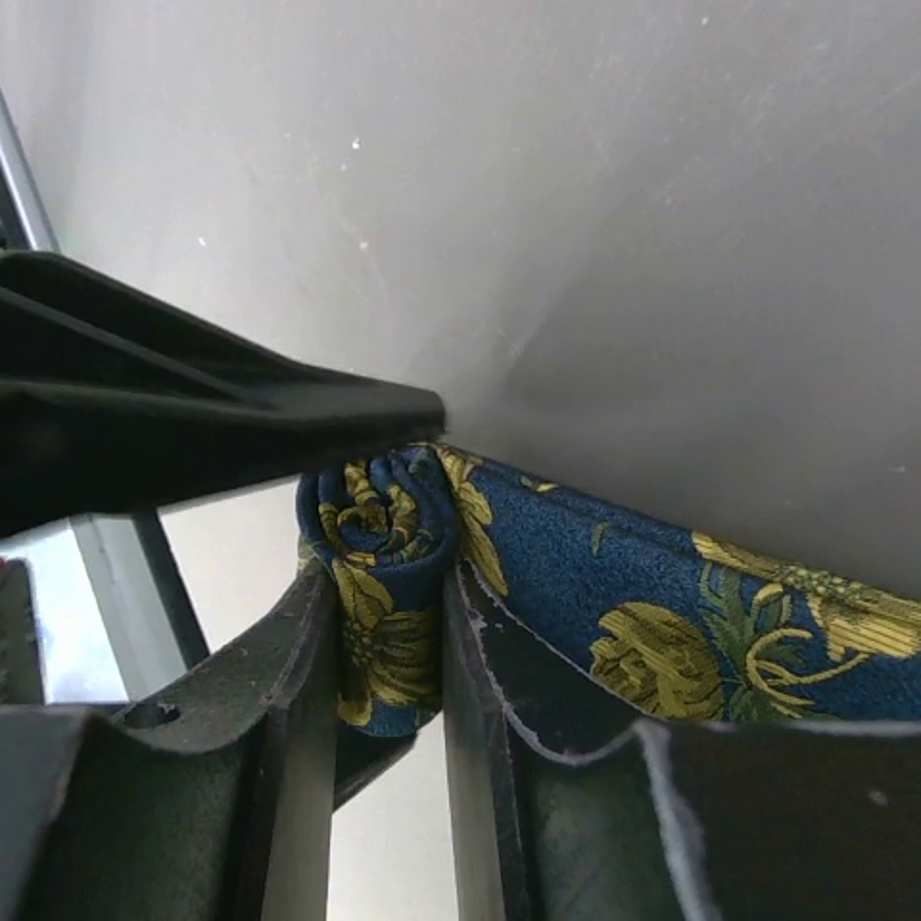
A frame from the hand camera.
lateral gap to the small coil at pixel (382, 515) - 0.2 cm left.
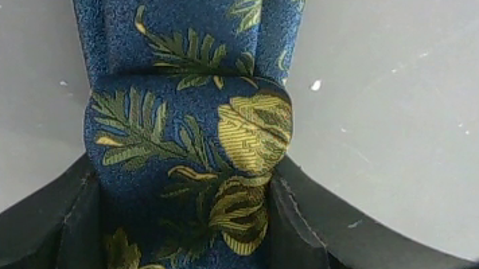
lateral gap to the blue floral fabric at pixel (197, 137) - 0.2 cm right.
